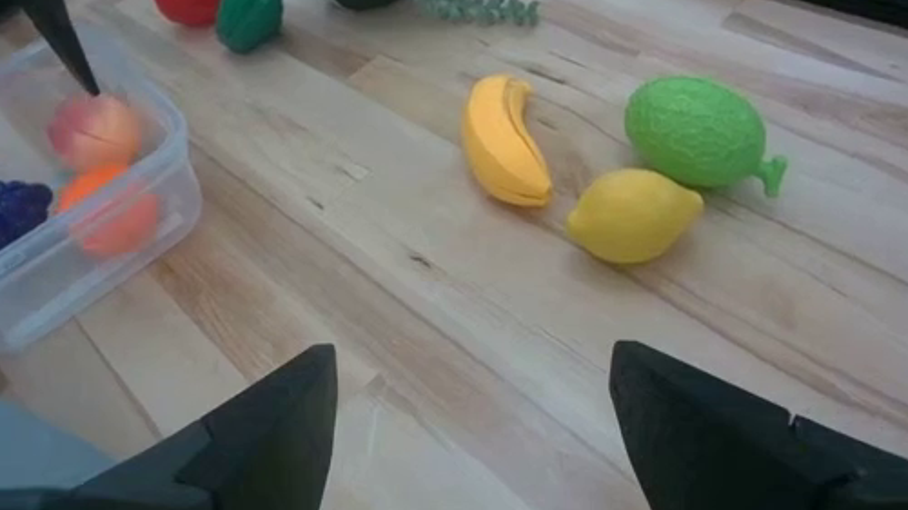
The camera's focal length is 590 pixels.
Printed on a clear overhead transparency and flipped over, which side of the lime-green fruit near x=694, y=124 would the banana near x=503, y=156 show up on, right or left?
=> right
Starting above the banana near x=503, y=156, does the gripper need to move left in the image to reach the lime-green fruit near x=694, y=124?
=> no
If this photo were rotated 360 degrees, which side would the lemon near x=632, y=213 be on, right or left?
=> right
